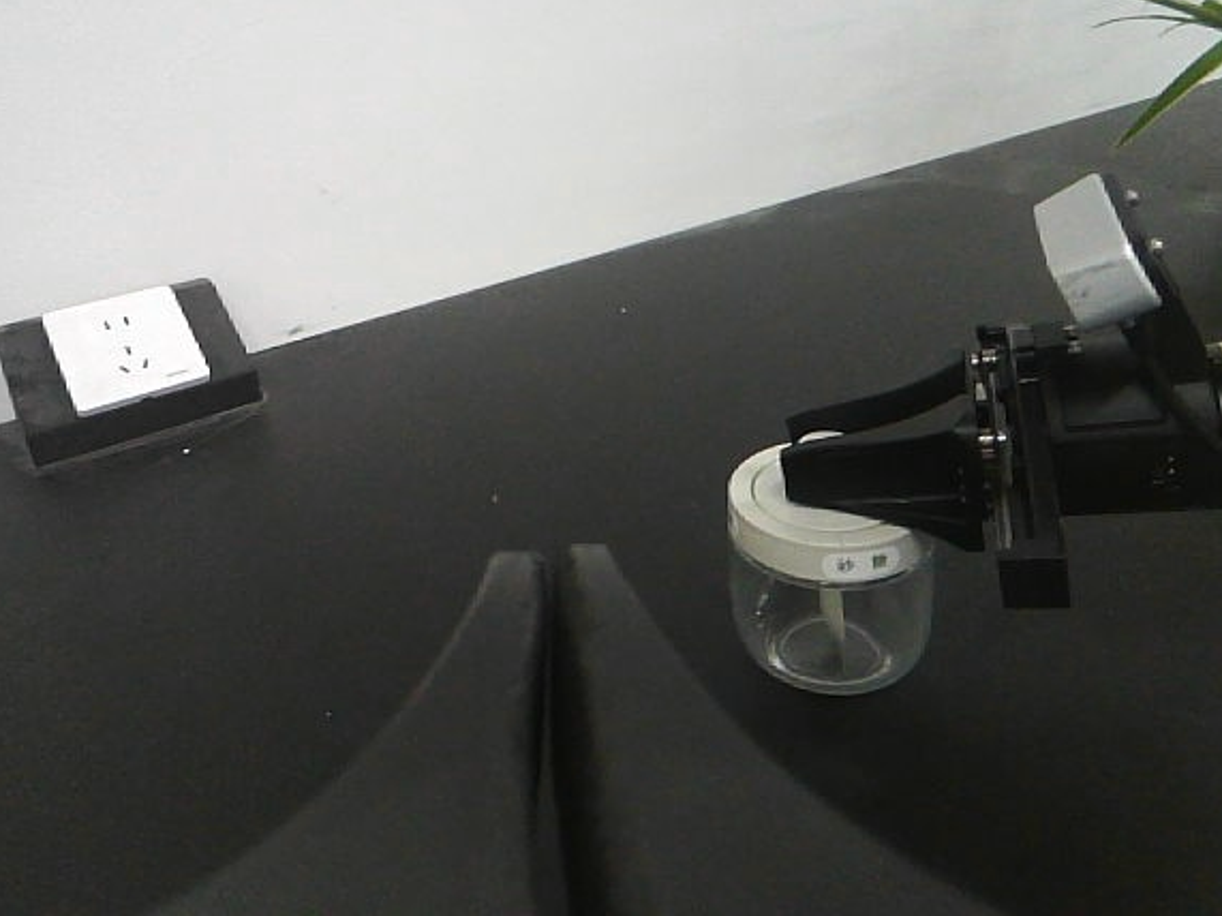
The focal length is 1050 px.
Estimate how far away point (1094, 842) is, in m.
0.356
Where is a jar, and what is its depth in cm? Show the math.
Position in the image: (831, 589)
Edges: (730, 531), (921, 650)
Size in pixels = √((921 − 730)² + (650 − 531)²) = 225 px
True size ≈ 8.9 cm
Distance from the camera = focal length × true size ÷ size in pixels = 1050 × 8.9 ÷ 225 = 41.5 cm
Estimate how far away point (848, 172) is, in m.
1.103
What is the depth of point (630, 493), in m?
0.582
